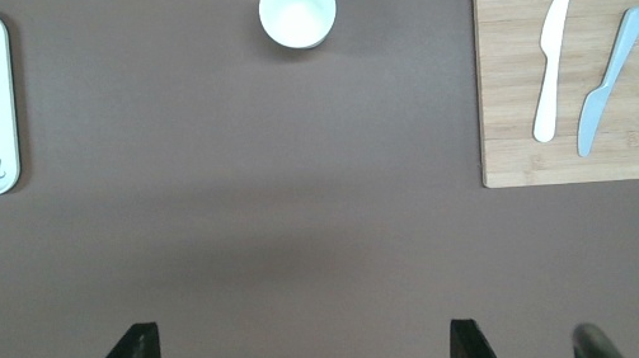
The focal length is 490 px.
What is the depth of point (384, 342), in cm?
58.4
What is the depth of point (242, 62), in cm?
57.2
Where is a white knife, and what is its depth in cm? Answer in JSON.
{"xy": [555, 17], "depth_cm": 54.0}
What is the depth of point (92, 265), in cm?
59.3
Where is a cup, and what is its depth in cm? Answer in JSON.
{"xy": [299, 6], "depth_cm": 55.4}
